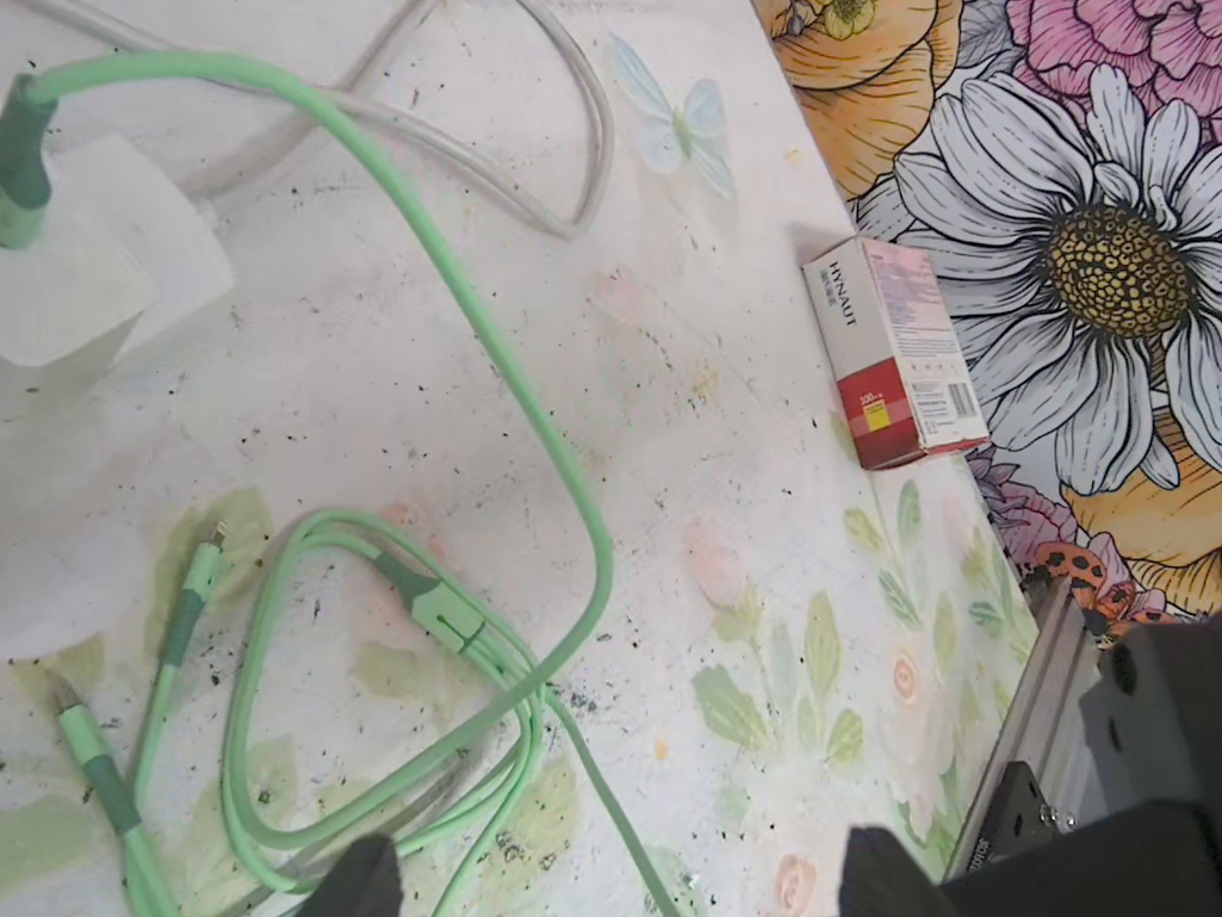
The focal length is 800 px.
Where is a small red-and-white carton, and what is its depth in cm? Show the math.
Location: (906, 388)
Endpoints: (859, 237), (926, 455)
Size in pixels = sqrt((926 - 859)^2 + (455 - 237)^2) = 228 px
True size: about 13.3 cm
Depth = focal length * true size / size in pixels = 800 * 13.3 / 228 = 46.7 cm
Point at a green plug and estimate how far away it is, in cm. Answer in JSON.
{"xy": [0, 185], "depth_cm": 14.5}
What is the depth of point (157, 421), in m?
0.236
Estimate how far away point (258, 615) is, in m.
0.237
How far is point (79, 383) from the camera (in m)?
0.178
